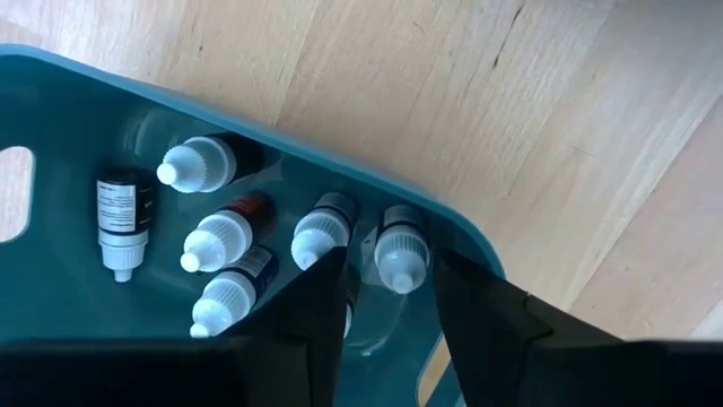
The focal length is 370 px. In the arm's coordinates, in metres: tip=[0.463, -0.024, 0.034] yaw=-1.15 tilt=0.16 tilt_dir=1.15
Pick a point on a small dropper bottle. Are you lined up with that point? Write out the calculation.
Small dropper bottle: pixel (402, 251)
Where the gripper would land: (395, 264)
Gap right in the image ≈ 0.002 m
Gap up in the image ≈ 0.006 m
Image right, in the arm's axes = (cos(yaw), sin(yaw)) = (cos(-1.15), sin(-1.15)) = (0.408, -0.913)
Image up, in the arm's axes = (-sin(yaw), cos(yaw)) = (0.913, 0.408)
Move = gap right × image right + gap up × image up = 0.002 × (0.408, -0.913) + 0.006 × (0.913, 0.408) = (0.006, 0.001) m
Goal = tip + move = (0.463, -0.024) + (0.006, 0.001) = (0.469, -0.023) m
Distance to move = √(0.006² + 0.001²) = 0.006 m
Lined up (within 0.02 m)? 0.006 < 0.02, so yes
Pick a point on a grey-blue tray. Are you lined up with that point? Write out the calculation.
Grey-blue tray: pixel (68, 84)
Where the gripper would land: (395, 264)
Gap right in the image ≈ -0.098 m
Gap up in the image ≈ 0.053 m
Image right, in the arm's axes = (cos(yaw), sin(yaw)) = (cos(-1.15), sin(-1.15)) = (0.408, -0.913)
Image up, in the arm's axes = (-sin(yaw), cos(yaw)) = (0.913, 0.408)
Move = gap right × image right + gap up × image up = -0.098 × (0.408, -0.913) + 0.053 × (0.913, 0.408) = (0.008, 0.111) m
Goal = tip + move = (0.463, -0.024) + (0.008, 0.111) = (0.471, 0.087) m
Distance to move = √(0.008² + 0.111²) = 0.111 m
Lined up (within 0.02 m)? 0.111 ≥ 0.02, so no
